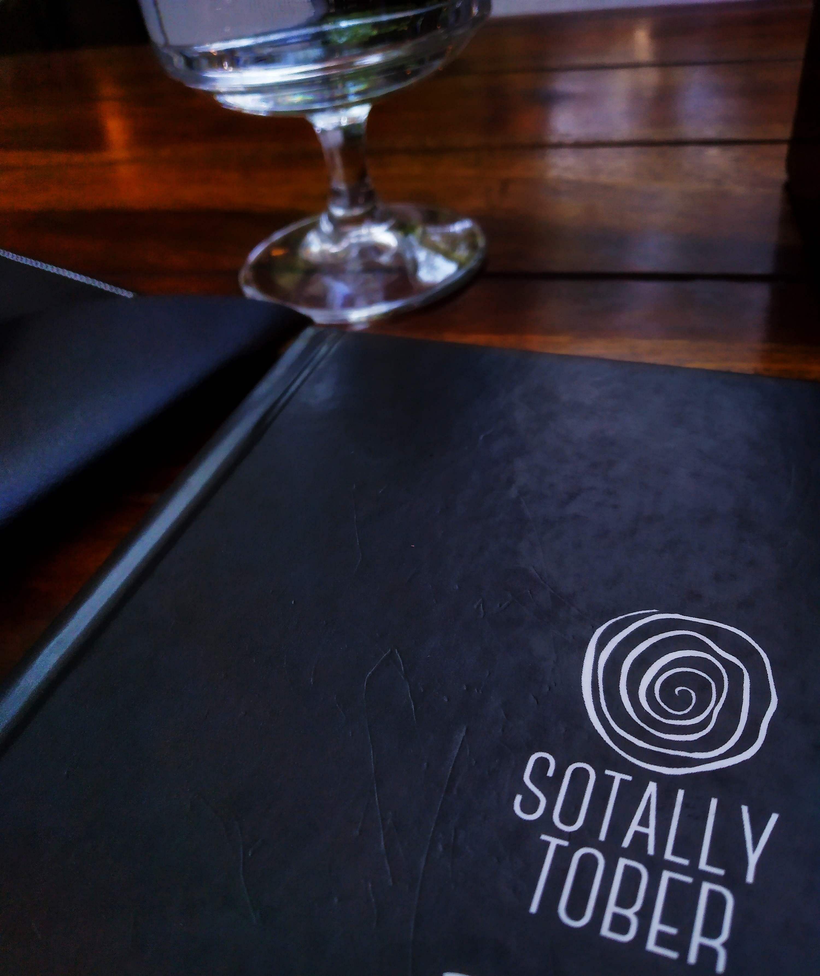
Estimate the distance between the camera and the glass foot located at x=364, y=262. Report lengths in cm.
37.8
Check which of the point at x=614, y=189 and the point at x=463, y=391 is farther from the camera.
point at x=614, y=189
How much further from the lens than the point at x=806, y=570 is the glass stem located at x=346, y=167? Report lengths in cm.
14.7
